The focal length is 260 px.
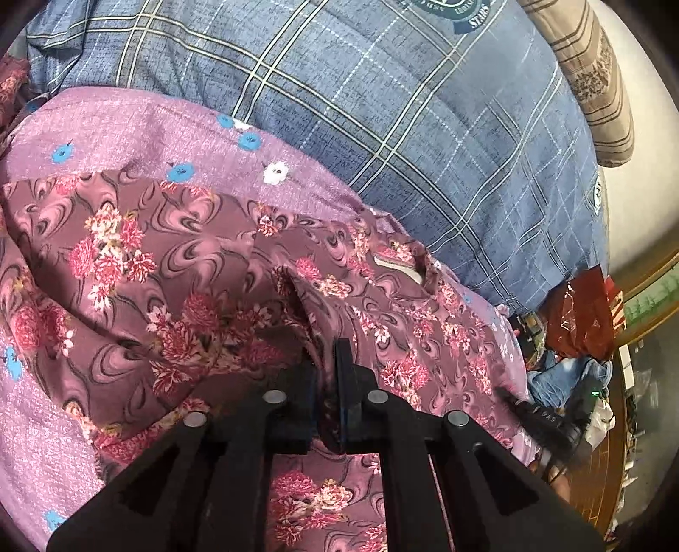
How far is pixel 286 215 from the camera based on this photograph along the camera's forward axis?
7.75 inches

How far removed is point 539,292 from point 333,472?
1.912 ft

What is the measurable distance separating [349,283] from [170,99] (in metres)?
0.216

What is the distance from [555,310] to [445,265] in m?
0.412

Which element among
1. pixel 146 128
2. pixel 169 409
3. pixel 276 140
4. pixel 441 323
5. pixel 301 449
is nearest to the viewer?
pixel 301 449

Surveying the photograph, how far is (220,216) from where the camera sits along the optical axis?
0.159 m

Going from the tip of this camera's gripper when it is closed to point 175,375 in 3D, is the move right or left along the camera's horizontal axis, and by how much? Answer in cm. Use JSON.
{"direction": "left", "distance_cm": 7.6}

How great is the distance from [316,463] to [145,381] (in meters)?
0.098

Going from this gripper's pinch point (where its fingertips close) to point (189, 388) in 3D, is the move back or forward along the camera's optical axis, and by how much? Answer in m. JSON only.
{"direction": "back", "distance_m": 0.025}

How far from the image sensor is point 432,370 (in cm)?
21.8

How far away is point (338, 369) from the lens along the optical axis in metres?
0.097

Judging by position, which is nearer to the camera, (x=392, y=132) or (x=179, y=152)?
(x=179, y=152)

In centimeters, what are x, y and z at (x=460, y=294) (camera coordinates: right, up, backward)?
(19.0, -2.4, -35.3)

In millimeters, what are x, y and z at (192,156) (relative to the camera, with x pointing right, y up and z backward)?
(-102, 89, -156)

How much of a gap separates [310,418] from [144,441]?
0.084 m

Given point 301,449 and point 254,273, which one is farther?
point 254,273

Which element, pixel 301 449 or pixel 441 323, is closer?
pixel 301 449

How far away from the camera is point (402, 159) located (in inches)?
9.58

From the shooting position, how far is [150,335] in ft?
0.348

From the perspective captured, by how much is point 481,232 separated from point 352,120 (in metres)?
0.230

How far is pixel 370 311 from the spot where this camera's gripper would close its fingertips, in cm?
8.0

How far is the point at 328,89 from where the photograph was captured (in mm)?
187

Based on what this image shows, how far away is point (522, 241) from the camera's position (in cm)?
33.3

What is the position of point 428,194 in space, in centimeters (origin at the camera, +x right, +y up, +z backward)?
(11.1, 9.6, -27.4)

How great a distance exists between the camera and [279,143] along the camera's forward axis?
20.6 centimetres

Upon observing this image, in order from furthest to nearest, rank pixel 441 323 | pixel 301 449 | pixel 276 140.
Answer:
pixel 441 323
pixel 276 140
pixel 301 449

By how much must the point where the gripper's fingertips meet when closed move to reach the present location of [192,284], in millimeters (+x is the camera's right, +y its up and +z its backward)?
(-78, 31, -1)
